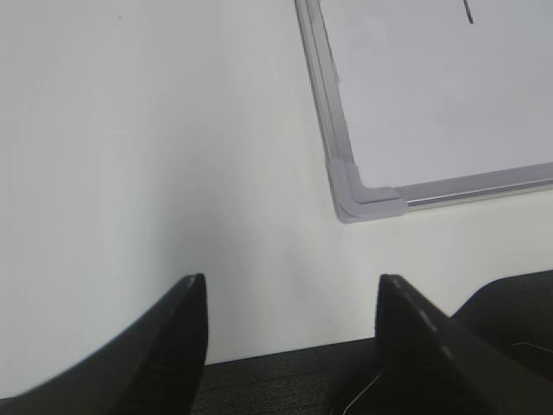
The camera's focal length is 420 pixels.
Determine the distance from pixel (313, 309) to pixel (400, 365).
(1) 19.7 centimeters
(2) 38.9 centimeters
1

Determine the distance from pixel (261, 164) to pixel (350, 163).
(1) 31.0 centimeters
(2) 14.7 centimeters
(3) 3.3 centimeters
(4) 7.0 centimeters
4

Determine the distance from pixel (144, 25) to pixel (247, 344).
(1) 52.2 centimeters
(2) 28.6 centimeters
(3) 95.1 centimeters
2

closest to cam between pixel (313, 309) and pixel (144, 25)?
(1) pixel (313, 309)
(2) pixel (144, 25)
1

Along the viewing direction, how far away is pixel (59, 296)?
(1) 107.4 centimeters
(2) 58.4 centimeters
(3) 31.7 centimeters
3

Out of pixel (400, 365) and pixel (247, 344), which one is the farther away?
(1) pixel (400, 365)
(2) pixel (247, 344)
2

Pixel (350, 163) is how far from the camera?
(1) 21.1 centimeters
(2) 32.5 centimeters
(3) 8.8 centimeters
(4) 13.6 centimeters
2

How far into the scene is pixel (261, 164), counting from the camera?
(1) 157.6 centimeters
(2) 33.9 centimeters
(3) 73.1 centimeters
2

